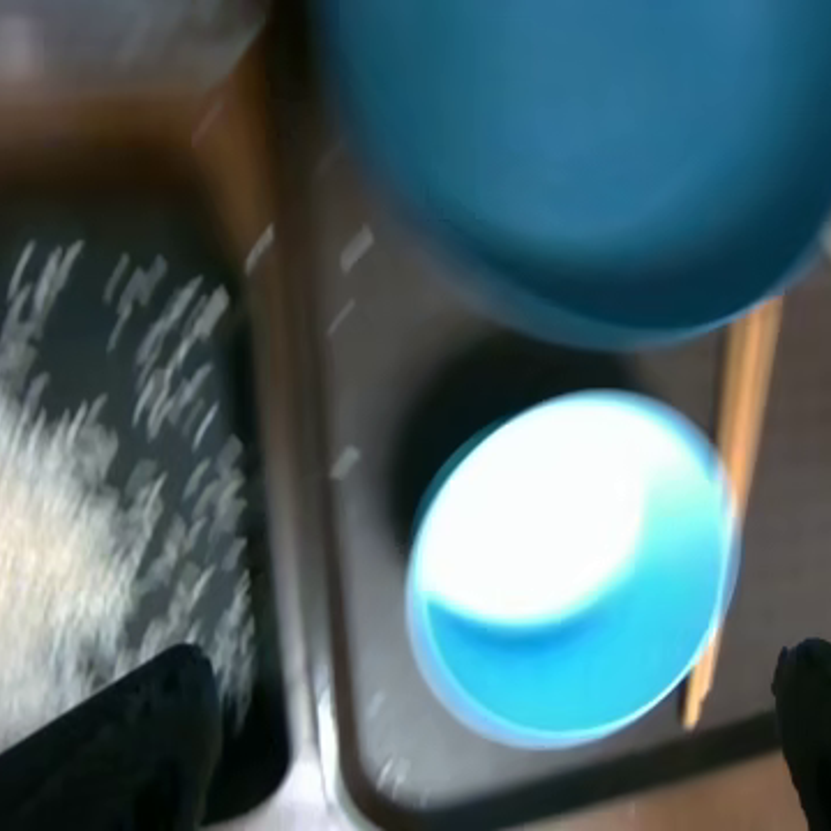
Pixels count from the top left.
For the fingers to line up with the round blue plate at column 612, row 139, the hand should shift 5 centimeters right.
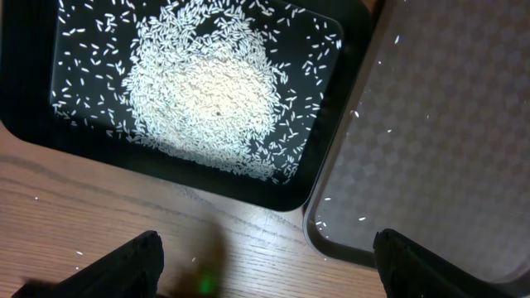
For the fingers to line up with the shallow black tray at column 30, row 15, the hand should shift 19 centimeters left.
